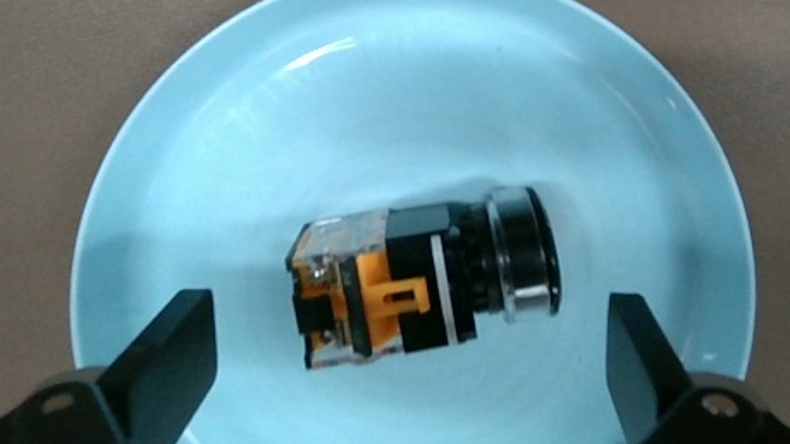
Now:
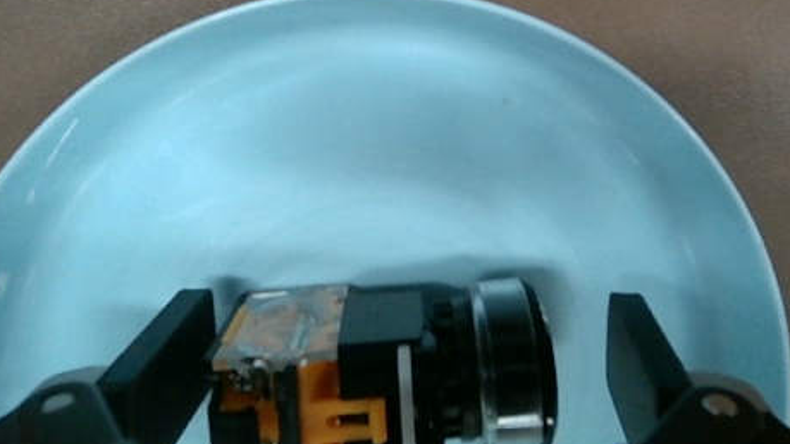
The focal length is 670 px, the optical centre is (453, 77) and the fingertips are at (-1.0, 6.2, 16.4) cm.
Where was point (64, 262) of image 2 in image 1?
[165, 214]
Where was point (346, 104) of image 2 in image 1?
[373, 64]
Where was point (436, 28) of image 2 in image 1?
out of view
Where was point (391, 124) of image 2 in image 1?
[411, 77]
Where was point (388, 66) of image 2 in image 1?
[403, 30]
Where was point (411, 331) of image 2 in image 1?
[440, 225]
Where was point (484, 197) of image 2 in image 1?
[491, 128]
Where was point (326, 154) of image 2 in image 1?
[361, 105]
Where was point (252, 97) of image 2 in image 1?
[297, 67]
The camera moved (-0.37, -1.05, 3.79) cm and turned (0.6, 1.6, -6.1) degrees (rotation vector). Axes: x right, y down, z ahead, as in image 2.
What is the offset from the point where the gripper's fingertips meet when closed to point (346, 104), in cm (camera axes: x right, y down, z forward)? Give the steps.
Match in image 1: (373, 64)
Lens distortion: small
Without the rotation = (373, 64) rotated by (-0.6, -1.6, 6.1) degrees = (355, 62)
Disparity in y = 62 - 104 = -42 px
Pixels from centre = 62 - 77 = -15 px
Depth = (focal length * move down - pixels from centre * move ahead) / disparity = (670 * (-1.05) - (-15) * 3.79) / (-42) = (-703.5 - (-56.85)) / (-42) = -646.65 / (-42) = 15.4 cm
Right of the camera = (x - centre x) * depth / focal length = (346 - 453) * 15.4 / 670 = -2.5 cm
Down from the camera = (y - centre y) * depth / focal length = (104 - 77) * 15.4 / 670 = 0.6 cm
From the fingertips = (right, down, depth) - fingertips = (-2.5, 0.6, 15.4) - (-1.0, 6.2, 16.4) = (-1.5, -5.6, -1.0) cm
Is that point where the fingertips would close? no
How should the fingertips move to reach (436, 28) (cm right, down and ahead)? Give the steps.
Match in image 1: out of view, so can't triangulate
Depth by eye ~ 14.5 cm
Right of the camera = (x - centre x) * depth / focal length = (436 - 453) * 14.5 / 670 = -0.4 cm
Down from the camera = (y - centre y) * depth / focal length = (28 - 77) * 14.5 / 670 = -1.1 cm
From the fingertips = (right, down, depth) - fingertips = (-0.4, -1.1, 14.5) - (-1.0, 6.2, 16.4) = (0.6, -7.3, -1.9) cm
Is that point where the fingertips would close? no
